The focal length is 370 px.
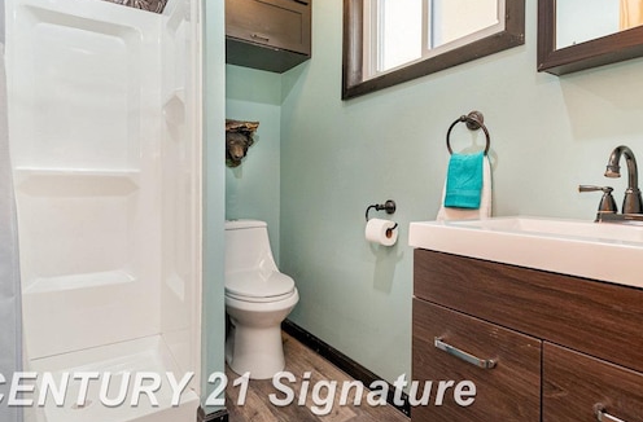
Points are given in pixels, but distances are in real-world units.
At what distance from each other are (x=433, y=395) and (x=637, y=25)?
3.43 ft

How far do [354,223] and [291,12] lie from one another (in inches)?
50.4

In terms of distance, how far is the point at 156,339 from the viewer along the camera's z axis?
7.16 feet

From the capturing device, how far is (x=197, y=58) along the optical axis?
1477mm

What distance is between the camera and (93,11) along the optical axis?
1931 millimetres

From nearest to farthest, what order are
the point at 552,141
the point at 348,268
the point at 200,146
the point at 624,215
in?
the point at 624,215 < the point at 552,141 < the point at 200,146 < the point at 348,268

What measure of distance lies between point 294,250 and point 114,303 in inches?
41.1

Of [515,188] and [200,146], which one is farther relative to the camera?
[200,146]

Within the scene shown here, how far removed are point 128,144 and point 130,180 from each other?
0.20 metres

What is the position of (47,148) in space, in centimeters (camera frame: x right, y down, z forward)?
(-138, -32, 191)

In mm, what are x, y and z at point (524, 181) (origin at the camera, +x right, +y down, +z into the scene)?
(661, -96, 1190)

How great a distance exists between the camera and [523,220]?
1073 mm

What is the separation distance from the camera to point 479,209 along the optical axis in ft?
4.14

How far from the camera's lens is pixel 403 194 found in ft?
5.35

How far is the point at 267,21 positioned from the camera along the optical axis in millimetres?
2041

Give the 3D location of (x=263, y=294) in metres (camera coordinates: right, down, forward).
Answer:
(-0.28, 0.40, 1.86)

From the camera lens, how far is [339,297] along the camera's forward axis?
205 cm

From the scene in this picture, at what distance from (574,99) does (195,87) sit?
1.34 meters

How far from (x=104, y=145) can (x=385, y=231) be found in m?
1.58

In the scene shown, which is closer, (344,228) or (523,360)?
(523,360)

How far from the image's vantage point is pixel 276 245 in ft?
8.60

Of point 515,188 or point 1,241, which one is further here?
point 515,188

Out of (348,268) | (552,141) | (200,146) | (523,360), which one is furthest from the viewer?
(348,268)
